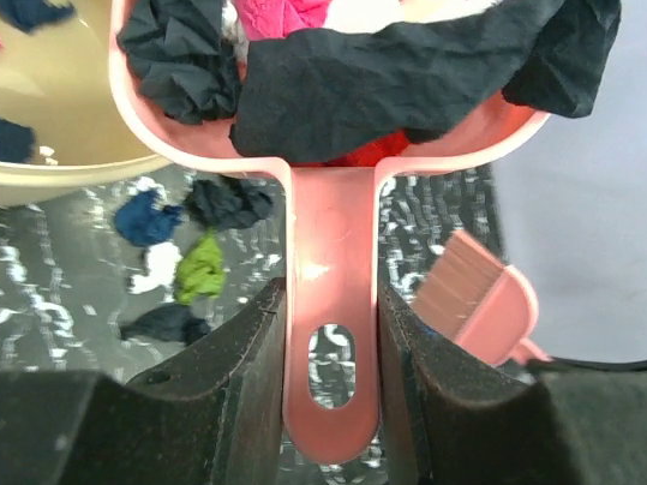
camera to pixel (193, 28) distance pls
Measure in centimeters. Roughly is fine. About 15cm
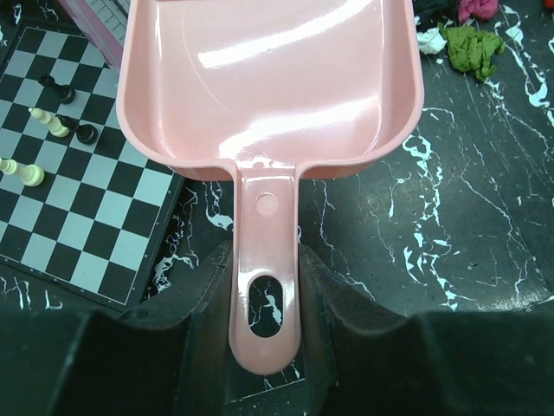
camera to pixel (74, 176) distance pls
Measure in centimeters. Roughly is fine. About 39cm
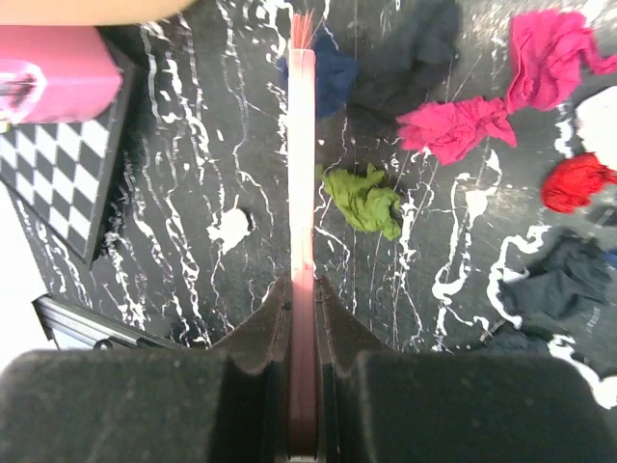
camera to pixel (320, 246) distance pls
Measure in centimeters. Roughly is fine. About 34cm
